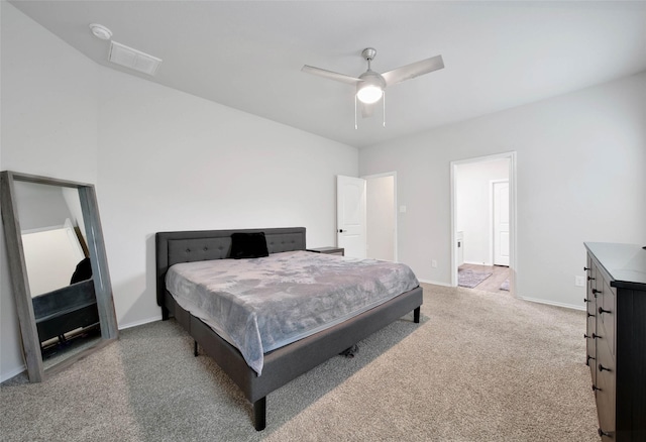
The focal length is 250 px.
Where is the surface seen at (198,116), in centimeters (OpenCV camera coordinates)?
(-164, -137, 324)

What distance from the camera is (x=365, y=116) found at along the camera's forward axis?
9.17ft

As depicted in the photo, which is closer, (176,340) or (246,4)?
(246,4)

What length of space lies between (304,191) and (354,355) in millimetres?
3053

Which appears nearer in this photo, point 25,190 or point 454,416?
point 454,416

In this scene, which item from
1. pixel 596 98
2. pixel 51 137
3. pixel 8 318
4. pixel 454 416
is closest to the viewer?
pixel 454 416

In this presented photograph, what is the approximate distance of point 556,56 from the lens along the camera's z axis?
2.42 m

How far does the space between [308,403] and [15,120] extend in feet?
9.93

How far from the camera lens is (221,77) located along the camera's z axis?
110 inches

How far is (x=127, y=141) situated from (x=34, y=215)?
112 cm

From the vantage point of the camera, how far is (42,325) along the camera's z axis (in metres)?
1.90

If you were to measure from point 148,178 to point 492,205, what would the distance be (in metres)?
6.90

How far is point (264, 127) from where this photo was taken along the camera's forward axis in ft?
13.0

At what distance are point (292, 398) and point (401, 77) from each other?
104 inches

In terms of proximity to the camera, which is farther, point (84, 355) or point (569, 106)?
point (569, 106)

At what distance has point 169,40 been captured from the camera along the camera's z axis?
2223 millimetres

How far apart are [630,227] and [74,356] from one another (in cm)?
574

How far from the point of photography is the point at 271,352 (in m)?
1.47

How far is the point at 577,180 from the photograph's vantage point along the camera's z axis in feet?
10.3

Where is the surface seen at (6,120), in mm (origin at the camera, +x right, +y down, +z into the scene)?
(-2382, -756, 1855)

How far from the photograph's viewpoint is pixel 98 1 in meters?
1.82

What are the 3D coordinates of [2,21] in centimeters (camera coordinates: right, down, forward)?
(-238, -148, 183)

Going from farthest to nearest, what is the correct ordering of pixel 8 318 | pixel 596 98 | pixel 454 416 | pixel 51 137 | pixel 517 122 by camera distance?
pixel 517 122 → pixel 596 98 → pixel 51 137 → pixel 8 318 → pixel 454 416
